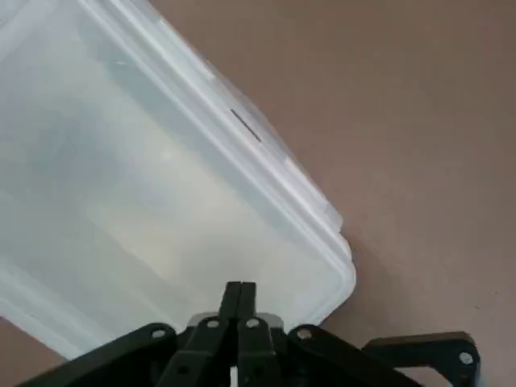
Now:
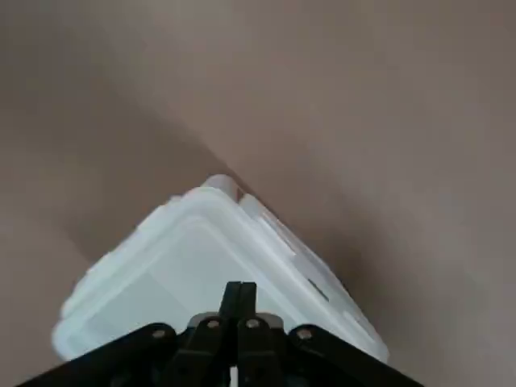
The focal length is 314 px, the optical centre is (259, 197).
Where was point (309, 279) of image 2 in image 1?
[231, 110]
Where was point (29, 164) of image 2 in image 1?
out of view
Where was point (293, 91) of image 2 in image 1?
out of view
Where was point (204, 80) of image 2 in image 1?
out of view
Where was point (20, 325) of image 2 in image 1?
out of view
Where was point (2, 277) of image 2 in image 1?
out of view
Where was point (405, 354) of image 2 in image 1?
[365, 271]
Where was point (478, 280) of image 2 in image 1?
[435, 177]
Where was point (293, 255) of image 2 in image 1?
[208, 76]
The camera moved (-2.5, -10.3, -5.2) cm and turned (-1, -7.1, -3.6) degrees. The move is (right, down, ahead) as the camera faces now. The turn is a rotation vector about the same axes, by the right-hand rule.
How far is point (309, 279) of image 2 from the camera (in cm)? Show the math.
Same point in image 1: (231, 110)
Lens distortion: small
Without the rotation = (231, 110) rotated by (1, 7.1, 3.6) degrees = (276, 104)
Parallax in y = 104 - 279 = -175 px
Pixels from centre = 104 - 197 = -93 px
Depth = (focal length × move down - pixels from centre × move ahead) / parallax = (314 × (-10.3) - (-93) × (-5.2)) / (-175) = (-3234.2 - 483.6) / (-175) = -3717.8 / (-175) = 21.2 cm
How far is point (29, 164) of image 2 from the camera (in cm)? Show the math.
Same point in image 1: out of view, so can't triangulate
Estimated depth ≈ 30.2 cm
